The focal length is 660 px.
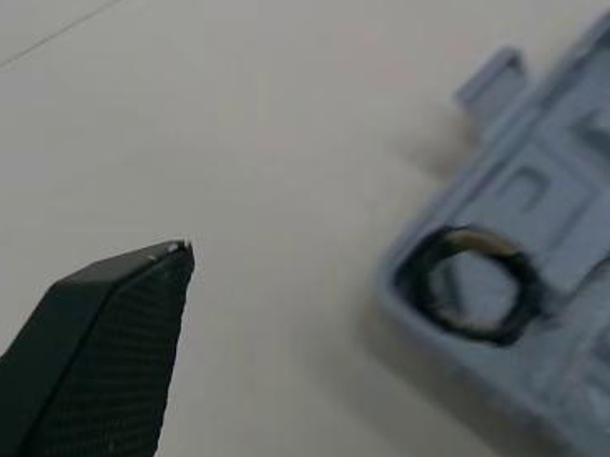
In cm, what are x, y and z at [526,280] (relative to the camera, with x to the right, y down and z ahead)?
(7.0, 1.7, 20.5)

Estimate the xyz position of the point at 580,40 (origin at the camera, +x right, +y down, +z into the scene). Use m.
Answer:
(0.117, -0.080, 0.268)

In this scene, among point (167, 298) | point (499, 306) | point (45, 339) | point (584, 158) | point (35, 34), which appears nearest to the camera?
point (45, 339)

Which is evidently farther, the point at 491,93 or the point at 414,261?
the point at 491,93

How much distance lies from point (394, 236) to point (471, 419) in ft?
0.223

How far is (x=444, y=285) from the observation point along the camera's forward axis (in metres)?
0.202

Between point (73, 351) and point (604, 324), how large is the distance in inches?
6.98

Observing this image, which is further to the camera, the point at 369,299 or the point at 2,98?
the point at 2,98

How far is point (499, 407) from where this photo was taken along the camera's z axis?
18.8 cm

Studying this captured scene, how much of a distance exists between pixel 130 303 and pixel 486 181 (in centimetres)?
17.1

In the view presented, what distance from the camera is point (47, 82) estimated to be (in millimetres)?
283

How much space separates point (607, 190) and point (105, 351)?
0.207 m

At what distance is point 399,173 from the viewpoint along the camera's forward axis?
24.5 centimetres

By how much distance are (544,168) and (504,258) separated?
0.047 meters

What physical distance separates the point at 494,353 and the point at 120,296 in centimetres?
14.0

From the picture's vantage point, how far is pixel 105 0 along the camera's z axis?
12.45 inches

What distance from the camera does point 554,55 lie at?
0.285m

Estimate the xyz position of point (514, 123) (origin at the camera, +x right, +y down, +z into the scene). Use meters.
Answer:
(0.079, -0.039, 0.241)

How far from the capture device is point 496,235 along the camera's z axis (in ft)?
0.700

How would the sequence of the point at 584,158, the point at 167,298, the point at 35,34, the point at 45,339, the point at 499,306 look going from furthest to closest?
the point at 35,34 → the point at 584,158 → the point at 499,306 → the point at 167,298 → the point at 45,339

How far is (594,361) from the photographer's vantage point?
0.629 feet

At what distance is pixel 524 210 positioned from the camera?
8.80 inches
